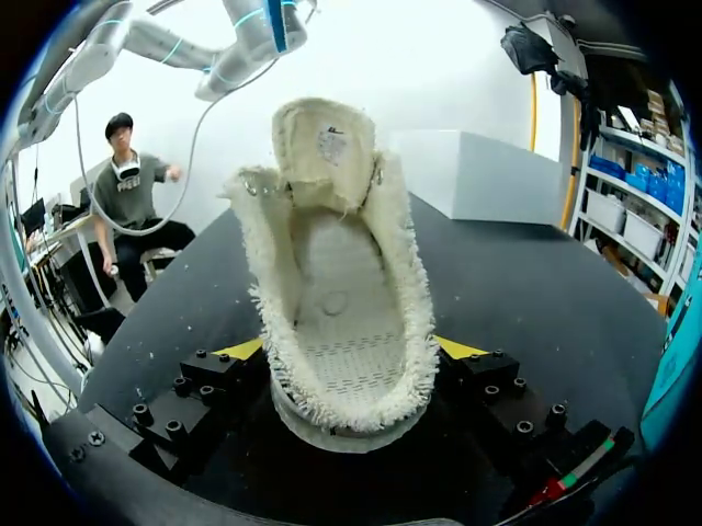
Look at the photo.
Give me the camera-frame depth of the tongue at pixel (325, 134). 6.1 inches, roughly.
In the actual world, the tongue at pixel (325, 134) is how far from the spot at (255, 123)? approx 57.0 inches
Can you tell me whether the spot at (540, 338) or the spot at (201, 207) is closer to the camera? The nearer one is the spot at (540, 338).
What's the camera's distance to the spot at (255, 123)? It's 47.6 inches away.
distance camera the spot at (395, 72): The camera is 44.3 inches from the spot at (395, 72).
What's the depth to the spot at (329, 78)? About 44.3 inches from the camera.
